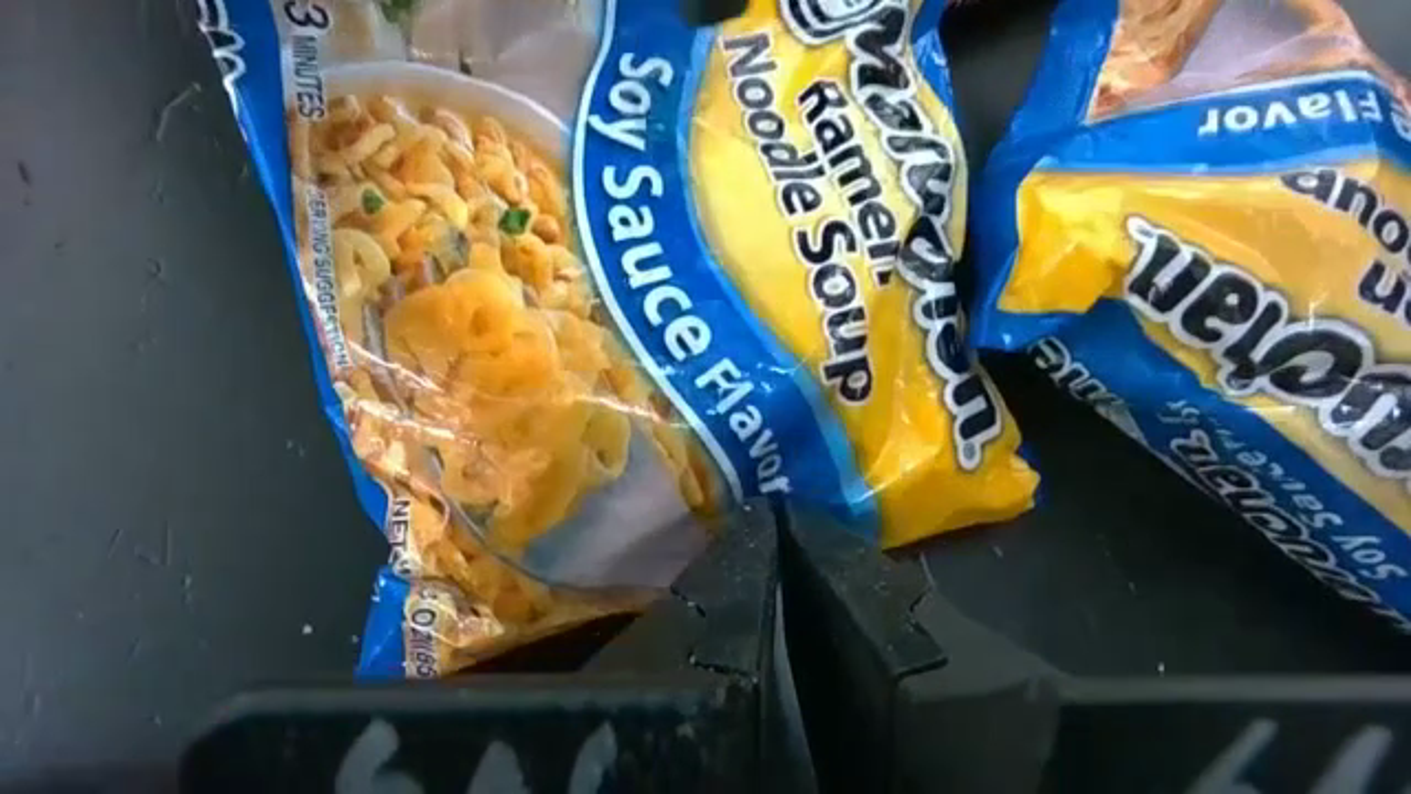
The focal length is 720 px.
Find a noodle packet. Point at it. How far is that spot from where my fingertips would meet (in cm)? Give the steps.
Where the fingertips would meet: pixel (778, 528), depth: about 11.0 cm
Noodle packet: pixel (620, 206), depth: about 10.6 cm
Forward = object depth - fingertip depth = 10.6 - 11.0 = -0.4 cm
Right of the fingertips: about -2.4 cm
Down from the fingertips: about -4.8 cm
Total distance = sqrt(forward^2 + right^2 + down^2) = sqrt((-0.4)^2 + (-2.4)^2 + (-4.8)^2) = 5.4 cm
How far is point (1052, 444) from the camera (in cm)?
13.9
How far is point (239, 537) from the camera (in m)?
0.124
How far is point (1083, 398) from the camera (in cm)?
12.0
